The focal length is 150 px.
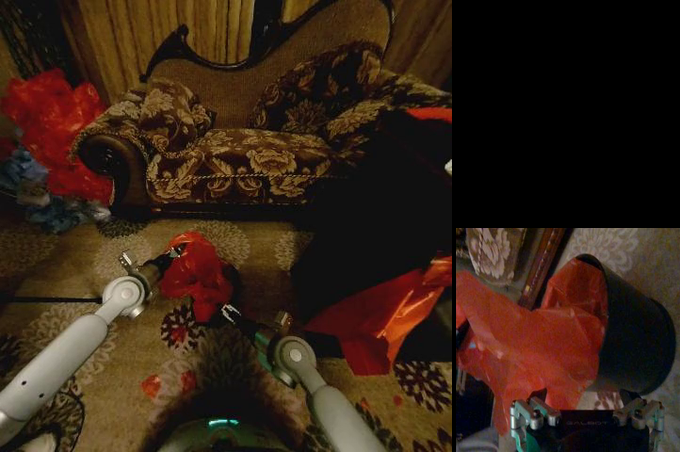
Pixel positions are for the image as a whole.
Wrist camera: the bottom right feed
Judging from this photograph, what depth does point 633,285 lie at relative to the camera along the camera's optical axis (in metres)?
0.494

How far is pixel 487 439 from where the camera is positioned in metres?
1.586

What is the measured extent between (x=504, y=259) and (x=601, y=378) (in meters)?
0.624

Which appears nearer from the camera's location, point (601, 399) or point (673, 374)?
point (673, 374)

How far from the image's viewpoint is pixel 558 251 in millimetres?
939

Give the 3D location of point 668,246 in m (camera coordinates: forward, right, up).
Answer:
(0.415, 0.283, 0.197)

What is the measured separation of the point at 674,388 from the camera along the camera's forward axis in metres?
0.359

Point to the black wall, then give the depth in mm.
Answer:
(638, 344), 291 mm

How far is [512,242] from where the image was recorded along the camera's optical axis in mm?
652

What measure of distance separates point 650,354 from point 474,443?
1820 millimetres

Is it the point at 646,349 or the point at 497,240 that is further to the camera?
the point at 497,240

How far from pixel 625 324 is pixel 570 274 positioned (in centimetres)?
16.3

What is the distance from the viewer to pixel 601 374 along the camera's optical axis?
0.271 m

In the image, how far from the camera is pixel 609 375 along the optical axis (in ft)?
0.930

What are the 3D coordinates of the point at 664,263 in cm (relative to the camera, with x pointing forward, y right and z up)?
(42.0, 27.5, 16.3)

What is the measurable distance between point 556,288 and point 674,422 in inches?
14.86

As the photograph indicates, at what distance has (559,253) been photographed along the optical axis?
91.0 cm

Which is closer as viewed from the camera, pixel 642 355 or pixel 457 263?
pixel 642 355
